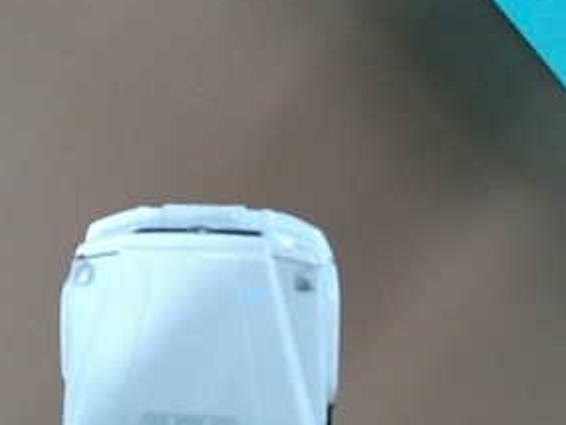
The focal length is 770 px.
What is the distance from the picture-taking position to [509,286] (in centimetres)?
43.0

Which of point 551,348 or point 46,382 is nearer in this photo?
point 46,382

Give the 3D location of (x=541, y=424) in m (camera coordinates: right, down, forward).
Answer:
(0.150, 0.123, 0.448)

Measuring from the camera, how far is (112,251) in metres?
0.142

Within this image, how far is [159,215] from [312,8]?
25.3 centimetres

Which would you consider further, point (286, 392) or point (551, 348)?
point (551, 348)

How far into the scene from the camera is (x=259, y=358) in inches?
5.42

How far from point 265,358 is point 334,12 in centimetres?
28.1

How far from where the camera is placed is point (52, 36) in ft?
1.191

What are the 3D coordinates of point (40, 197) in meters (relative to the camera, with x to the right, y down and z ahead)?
(-0.119, -0.007, 0.373)

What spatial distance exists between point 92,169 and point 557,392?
29.0 cm

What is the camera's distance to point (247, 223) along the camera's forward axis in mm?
153

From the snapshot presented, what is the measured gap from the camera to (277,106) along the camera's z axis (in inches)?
15.32

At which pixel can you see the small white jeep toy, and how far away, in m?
[191,344], 0.138 m

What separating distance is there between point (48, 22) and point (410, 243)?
0.215 meters

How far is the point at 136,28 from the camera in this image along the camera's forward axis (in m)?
0.370

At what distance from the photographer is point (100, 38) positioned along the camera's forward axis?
367 mm

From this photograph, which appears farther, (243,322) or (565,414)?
(565,414)
